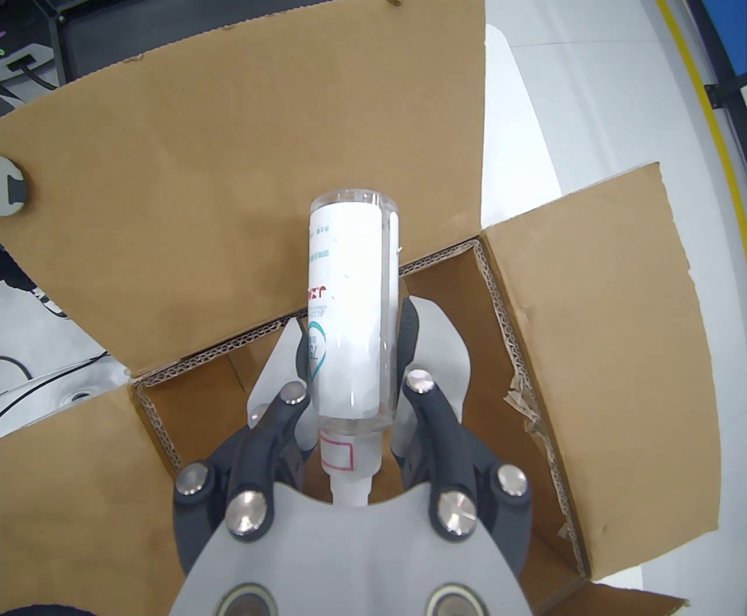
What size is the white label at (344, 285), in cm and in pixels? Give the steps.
True size ≈ 7.8 cm
Endpoints: (343, 418), (345, 203)
Apparent size = √((345 − 343)² + (418 − 203)²) = 215 px
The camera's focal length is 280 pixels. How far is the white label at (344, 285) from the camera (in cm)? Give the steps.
Distance = focal length × true size / apparent size = 280 × 7.8 / 215 = 10.2 cm
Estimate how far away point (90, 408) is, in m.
0.14
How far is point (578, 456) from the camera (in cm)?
20.0
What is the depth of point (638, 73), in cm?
115.2
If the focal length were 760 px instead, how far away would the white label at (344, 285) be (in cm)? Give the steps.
Distance = focal length × true size / apparent size = 760 × 7.8 / 215 = 27.6 cm
